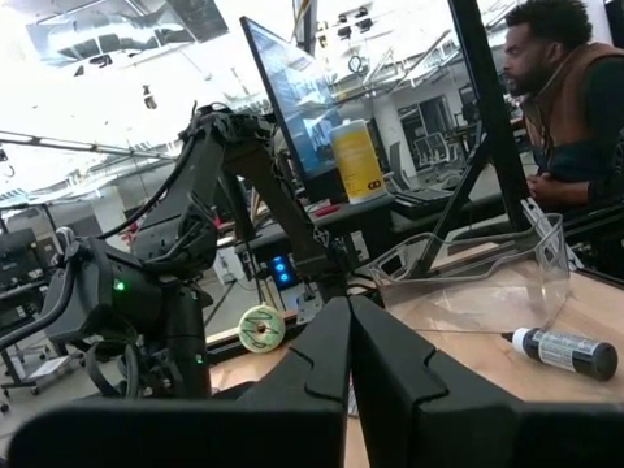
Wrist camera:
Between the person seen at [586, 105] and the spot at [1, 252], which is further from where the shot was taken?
spot at [1, 252]
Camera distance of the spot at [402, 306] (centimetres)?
65.9
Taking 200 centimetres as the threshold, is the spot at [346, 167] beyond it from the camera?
No.
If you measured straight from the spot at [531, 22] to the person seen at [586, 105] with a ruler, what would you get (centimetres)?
26.7
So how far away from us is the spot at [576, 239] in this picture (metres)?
0.778
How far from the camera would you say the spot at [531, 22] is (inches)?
42.7
